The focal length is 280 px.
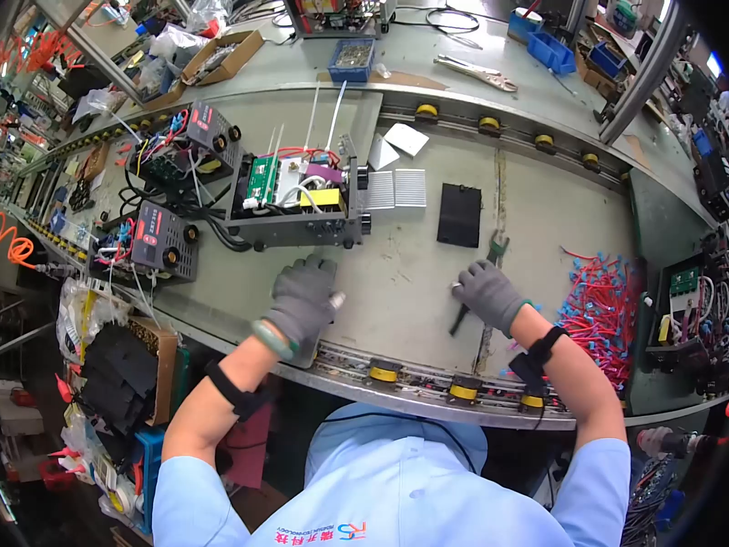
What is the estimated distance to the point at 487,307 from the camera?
42.0 cm

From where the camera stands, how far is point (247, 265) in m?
0.493

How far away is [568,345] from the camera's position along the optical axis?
0.967 ft

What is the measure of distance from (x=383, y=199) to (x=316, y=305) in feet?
0.909

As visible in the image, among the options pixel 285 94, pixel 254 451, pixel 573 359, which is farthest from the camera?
pixel 254 451

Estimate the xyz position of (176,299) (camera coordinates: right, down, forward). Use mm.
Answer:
(-392, 58, 489)

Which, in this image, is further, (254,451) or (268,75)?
(254,451)

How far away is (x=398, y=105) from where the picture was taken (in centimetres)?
55.7

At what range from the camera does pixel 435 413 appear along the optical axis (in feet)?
1.290

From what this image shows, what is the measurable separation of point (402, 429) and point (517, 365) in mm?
235

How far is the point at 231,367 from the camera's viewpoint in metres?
0.297

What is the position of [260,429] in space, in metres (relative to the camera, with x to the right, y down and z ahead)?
(-0.346, 0.543, 0.804)

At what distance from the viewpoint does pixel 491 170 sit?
0.548 meters

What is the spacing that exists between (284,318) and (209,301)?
23.2cm

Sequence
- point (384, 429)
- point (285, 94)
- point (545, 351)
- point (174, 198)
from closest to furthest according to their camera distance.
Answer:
point (545, 351) → point (384, 429) → point (174, 198) → point (285, 94)

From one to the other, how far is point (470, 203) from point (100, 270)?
0.780 m

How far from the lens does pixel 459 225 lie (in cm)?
51.9

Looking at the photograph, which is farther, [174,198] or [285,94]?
[285,94]

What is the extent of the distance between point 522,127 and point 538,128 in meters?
0.041

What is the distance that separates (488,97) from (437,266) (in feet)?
1.387

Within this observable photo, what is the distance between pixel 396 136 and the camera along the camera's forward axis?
56.6 centimetres

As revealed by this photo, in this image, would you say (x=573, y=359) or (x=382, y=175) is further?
(x=382, y=175)

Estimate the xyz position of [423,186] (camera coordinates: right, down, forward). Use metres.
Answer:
(0.122, -0.176, 0.544)
